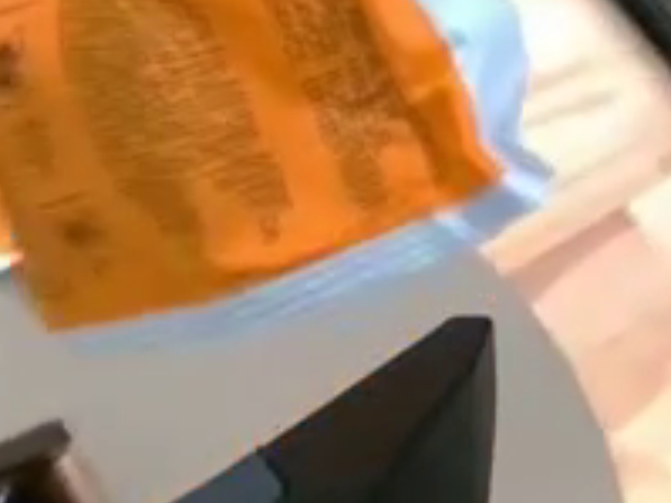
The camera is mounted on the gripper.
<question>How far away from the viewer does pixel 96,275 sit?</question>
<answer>~13.1 cm</answer>
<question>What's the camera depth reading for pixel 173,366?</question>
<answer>~45.7 cm</answer>
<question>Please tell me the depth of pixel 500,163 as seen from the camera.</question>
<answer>~11.3 cm</answer>
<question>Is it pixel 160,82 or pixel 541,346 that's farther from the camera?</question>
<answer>Pixel 541,346</answer>
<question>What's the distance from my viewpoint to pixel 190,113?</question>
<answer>~11.8 cm</answer>
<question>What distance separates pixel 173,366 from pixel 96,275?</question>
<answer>~33.0 cm</answer>
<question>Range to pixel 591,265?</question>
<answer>~56.2 cm</answer>
